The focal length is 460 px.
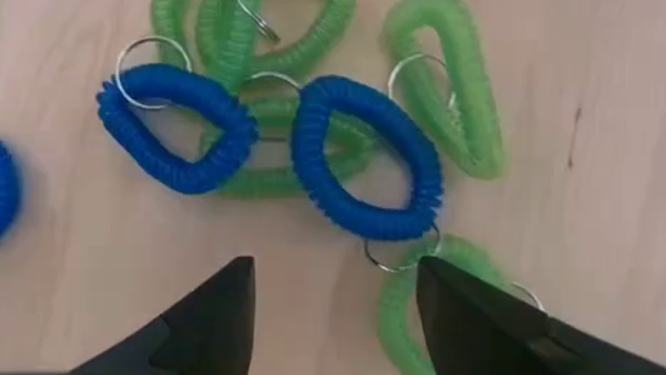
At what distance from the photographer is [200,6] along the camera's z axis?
0.157 m

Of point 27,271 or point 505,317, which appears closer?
point 505,317

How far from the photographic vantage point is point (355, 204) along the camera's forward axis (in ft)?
0.471

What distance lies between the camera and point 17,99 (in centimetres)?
15.5

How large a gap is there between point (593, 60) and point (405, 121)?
7.4 centimetres

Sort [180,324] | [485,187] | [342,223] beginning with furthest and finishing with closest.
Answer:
[485,187]
[342,223]
[180,324]

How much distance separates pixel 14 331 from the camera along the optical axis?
0.148 m

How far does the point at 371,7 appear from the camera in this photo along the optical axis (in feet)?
0.548

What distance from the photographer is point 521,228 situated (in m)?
0.165

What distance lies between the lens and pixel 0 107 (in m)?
0.154

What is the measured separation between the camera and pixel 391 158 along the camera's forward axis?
0.524 ft

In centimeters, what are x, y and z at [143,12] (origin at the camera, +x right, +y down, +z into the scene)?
(-6.8, -6.2, 16.1)

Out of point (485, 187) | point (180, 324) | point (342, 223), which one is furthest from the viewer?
point (485, 187)

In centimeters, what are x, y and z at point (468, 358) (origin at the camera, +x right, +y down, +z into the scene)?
(2.2, 2.8, 7.7)

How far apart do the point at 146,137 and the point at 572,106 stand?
146mm

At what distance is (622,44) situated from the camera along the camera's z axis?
0.173 metres

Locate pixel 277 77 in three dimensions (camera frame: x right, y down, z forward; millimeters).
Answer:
(-19, -37, 155)

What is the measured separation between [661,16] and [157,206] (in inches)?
7.37

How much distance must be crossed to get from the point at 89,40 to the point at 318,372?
0.142 m

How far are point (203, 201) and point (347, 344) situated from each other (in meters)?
0.070

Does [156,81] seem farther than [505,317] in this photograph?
Yes

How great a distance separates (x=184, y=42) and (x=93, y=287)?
91 millimetres
